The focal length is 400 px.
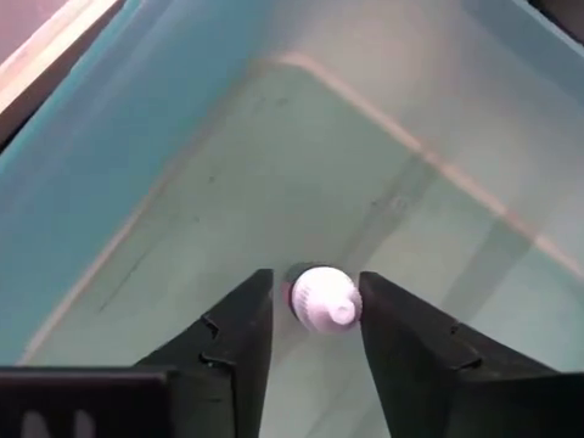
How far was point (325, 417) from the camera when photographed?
135 mm

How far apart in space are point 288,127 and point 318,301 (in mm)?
67

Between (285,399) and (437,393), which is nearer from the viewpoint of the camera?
(437,393)

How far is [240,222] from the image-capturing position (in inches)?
5.37

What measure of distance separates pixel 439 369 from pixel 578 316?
0.394ft

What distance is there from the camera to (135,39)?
13.4 centimetres

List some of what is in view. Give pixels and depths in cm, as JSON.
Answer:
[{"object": "teal bin", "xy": [140, 196], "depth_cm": 13.2}, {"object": "small bottle", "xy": [324, 298], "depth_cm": 10.2}]

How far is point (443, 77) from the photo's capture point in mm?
149

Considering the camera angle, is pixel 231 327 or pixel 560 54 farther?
pixel 560 54

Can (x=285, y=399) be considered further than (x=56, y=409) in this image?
Yes

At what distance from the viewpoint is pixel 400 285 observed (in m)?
0.14

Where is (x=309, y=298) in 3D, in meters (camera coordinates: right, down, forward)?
(0.005, 0.021, 0.105)

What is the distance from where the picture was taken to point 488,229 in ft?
0.48

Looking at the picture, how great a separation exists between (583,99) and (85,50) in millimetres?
186

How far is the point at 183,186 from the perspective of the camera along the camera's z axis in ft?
0.44

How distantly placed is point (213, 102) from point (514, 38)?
0.387 ft

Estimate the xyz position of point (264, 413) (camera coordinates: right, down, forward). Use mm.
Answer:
(-9, 66, 133)

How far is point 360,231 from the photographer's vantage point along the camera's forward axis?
0.14m
